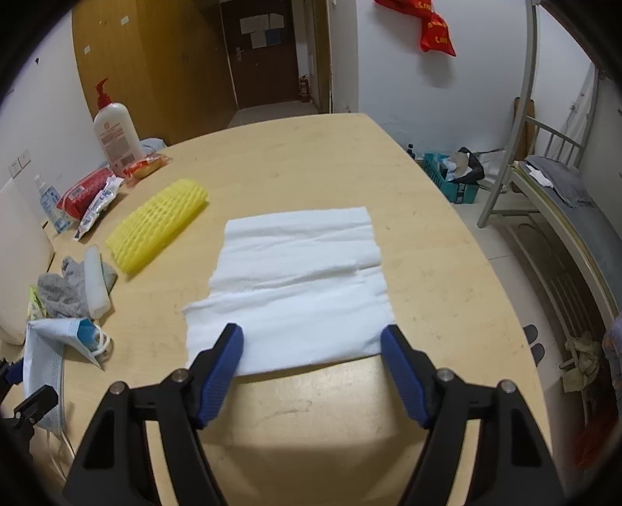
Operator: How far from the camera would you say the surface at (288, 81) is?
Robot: I'd say 292.3 cm.
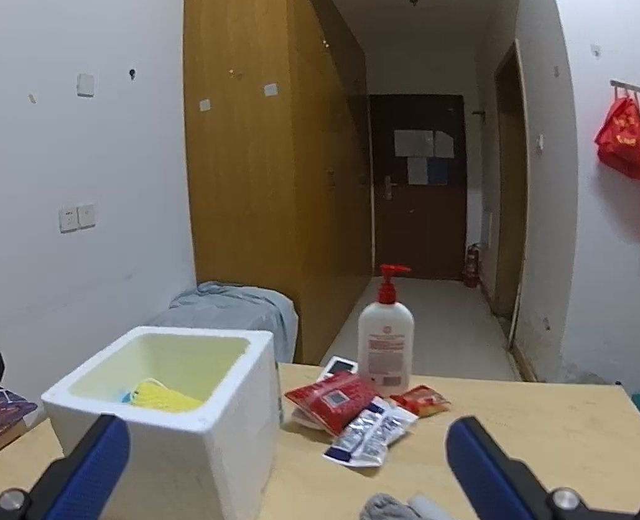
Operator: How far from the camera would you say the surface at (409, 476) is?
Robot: I'd say 37.4 cm.
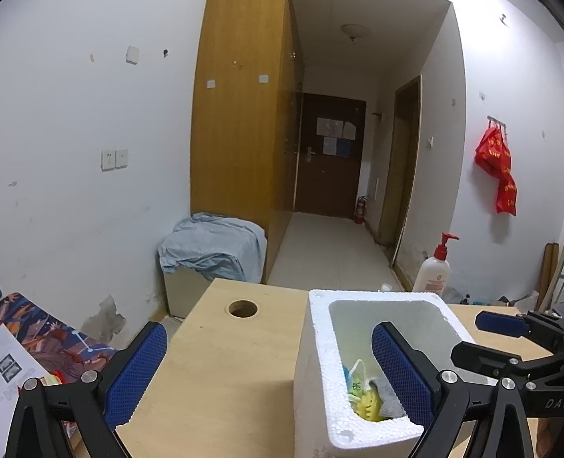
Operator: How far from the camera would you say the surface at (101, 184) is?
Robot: I'd say 82.6 cm.
